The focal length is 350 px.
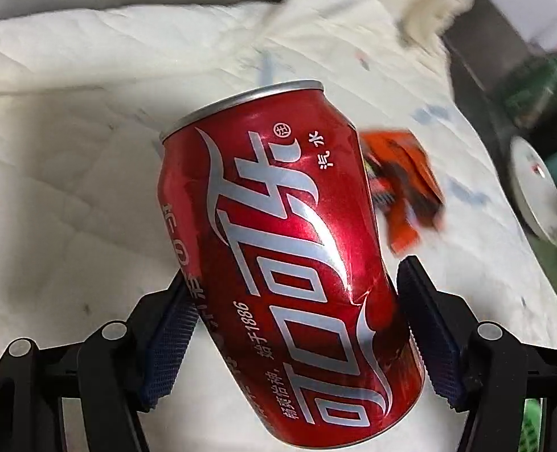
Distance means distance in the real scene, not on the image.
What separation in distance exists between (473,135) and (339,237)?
0.419 meters

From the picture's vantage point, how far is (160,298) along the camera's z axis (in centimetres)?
9.7

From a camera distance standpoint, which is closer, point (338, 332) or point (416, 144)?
point (338, 332)

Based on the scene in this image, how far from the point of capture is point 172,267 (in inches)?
7.55

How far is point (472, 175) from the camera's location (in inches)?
14.44

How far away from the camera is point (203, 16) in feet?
0.790

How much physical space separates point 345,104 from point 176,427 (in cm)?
29.0

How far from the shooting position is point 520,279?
0.351 m

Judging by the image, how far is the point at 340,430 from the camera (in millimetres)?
92

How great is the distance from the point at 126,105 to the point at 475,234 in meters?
0.345

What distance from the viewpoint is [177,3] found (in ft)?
0.782

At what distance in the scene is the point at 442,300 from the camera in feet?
0.293

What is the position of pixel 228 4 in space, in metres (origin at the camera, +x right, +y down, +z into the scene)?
(-0.049, -0.198, 0.270)

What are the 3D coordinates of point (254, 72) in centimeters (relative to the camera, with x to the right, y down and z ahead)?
(-2.1, -12.5, 26.7)

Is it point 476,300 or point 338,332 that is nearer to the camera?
point 338,332

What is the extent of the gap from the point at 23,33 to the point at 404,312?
0.256 metres

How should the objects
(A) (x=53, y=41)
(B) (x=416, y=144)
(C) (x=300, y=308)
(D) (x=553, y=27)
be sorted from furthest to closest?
(D) (x=553, y=27), (B) (x=416, y=144), (A) (x=53, y=41), (C) (x=300, y=308)

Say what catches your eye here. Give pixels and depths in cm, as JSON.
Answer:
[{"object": "cream quilted cloth", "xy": [15, 144], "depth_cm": 16.3}, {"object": "dented red cola can", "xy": [283, 252], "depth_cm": 8.4}, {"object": "orange wrapper", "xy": [405, 189], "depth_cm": 26.0}]
